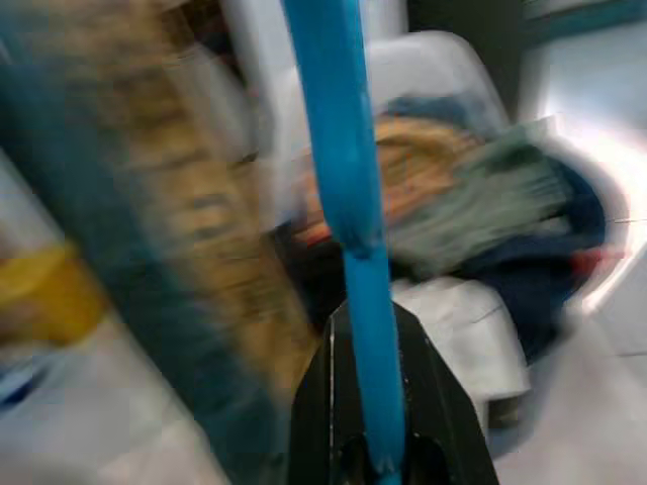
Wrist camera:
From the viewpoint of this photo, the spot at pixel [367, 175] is 61 mm away.
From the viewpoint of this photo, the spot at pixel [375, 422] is 64 mm away.
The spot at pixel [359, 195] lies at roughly 61 mm from the camera.
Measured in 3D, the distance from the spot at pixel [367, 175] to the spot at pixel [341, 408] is 42 mm.
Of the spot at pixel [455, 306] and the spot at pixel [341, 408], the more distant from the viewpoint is the spot at pixel [455, 306].
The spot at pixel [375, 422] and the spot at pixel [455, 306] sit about 297 mm from each other.
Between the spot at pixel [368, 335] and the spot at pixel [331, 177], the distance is 25 mm.
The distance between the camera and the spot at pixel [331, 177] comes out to 61 mm.
